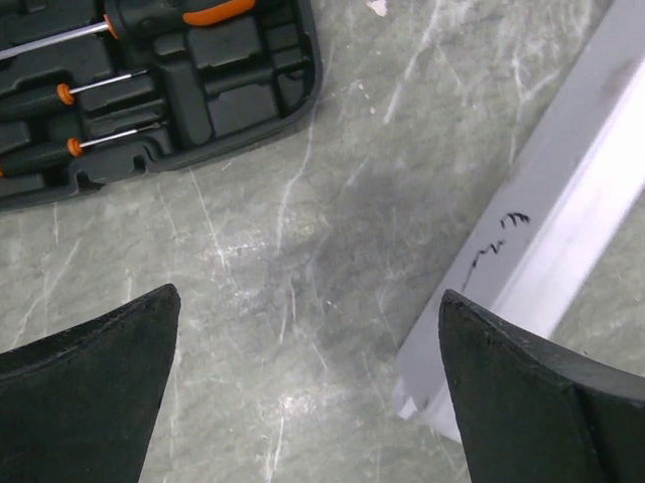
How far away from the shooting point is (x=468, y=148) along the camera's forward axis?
10.39 inches

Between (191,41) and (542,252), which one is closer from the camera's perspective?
(542,252)

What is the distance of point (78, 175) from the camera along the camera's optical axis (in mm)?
239

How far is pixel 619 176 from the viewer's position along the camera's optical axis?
0.610 feet

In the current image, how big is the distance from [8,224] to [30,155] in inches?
2.36

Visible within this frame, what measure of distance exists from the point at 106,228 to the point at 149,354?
0.177 meters

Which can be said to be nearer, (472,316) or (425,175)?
(472,316)

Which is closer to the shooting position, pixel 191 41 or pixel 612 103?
pixel 612 103

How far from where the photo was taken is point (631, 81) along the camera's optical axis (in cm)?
18.4

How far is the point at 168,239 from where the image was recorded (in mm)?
272

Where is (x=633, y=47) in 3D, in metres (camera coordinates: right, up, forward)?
(0.144, 0.090, 0.198)

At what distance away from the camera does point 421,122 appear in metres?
0.264

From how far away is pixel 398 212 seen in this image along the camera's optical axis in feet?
0.877

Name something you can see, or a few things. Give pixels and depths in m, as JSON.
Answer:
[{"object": "black tool case", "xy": [203, 101], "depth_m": 0.249}, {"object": "white power strip", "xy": [596, 176], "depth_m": 0.186}]

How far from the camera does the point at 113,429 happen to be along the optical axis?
0.103 m

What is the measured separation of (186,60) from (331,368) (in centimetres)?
20.4

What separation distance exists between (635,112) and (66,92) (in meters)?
0.285

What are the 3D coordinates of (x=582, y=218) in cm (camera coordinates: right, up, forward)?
(11.3, 1.0, 18.7)
